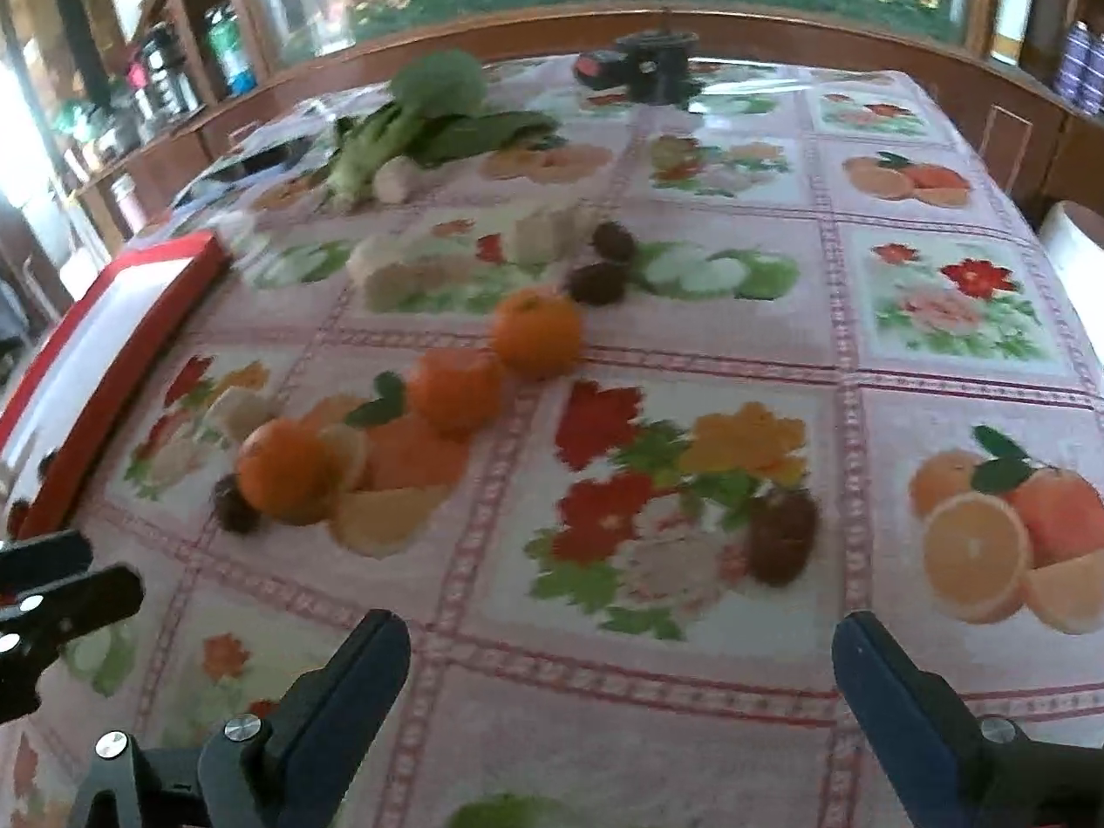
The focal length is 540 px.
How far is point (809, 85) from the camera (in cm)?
38.5
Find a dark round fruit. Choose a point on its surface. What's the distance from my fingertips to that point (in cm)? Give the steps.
Where the fingertips would meet: pixel (620, 611), depth ≈ 12.9 cm
Dark round fruit: pixel (599, 284), depth ≈ 22.0 cm
Ahead = object depth − fingertip depth = 22.0 − 12.9 = 9.1 cm
Right of the fingertips ≈ -0.8 cm
Down from the fingertips ≈ -11.3 cm
Total distance = √(ahead² + right² + down²) = √(9.1² + (-0.8)² + (-11.3)²) = 14.5 cm
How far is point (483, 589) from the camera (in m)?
0.161
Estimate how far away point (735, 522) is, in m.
0.167
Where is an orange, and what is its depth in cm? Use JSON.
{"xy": [977, 549], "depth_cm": 14.5}
